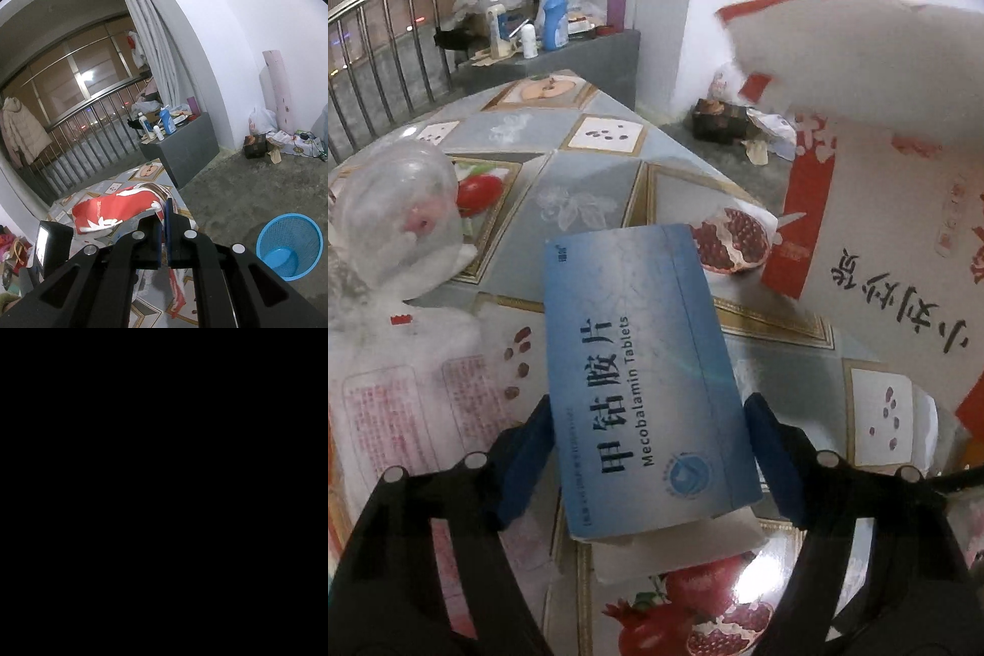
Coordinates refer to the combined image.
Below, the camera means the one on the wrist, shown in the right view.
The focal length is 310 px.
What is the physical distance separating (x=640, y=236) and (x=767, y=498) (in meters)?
0.134

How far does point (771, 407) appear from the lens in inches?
5.53

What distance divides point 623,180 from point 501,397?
0.162 metres

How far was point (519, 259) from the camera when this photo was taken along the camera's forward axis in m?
0.165

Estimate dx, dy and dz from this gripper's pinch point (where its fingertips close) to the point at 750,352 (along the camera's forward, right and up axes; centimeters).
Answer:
(2.2, 4.9, 1.9)

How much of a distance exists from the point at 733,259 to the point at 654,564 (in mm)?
162

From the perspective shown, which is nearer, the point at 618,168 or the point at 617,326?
the point at 617,326

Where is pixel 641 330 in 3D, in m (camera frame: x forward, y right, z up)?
(0.116, -0.005, -0.001)

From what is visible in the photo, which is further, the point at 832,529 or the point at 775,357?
the point at 775,357

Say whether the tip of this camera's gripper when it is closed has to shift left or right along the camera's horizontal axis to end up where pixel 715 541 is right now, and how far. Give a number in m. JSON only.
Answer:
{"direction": "right", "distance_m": 0.023}

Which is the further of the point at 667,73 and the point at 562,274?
the point at 667,73

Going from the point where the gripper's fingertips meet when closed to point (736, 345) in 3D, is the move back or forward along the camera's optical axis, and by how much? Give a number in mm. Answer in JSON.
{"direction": "forward", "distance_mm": 23}

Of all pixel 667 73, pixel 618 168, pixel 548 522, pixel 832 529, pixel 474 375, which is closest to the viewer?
pixel 832 529

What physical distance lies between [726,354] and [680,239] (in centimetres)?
5.6

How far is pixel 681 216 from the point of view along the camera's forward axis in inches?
7.47

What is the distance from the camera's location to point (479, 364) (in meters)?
0.136

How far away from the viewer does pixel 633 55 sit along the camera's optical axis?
814 millimetres

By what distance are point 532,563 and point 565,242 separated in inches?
5.79

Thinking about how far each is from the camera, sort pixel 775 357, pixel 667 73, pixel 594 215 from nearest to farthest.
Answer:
pixel 775 357, pixel 594 215, pixel 667 73

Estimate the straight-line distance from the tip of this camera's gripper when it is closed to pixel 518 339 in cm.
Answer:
7.4

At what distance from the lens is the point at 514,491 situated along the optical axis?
0.072 metres

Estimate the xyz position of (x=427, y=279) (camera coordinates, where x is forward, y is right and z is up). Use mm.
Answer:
(144, -134, 28)

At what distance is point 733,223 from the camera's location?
0.632 ft

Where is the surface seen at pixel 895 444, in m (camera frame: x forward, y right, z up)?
(0.131, 0.139, -0.069)

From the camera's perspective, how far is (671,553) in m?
0.090

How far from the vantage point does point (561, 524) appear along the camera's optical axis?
0.363 ft

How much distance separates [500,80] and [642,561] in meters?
1.001
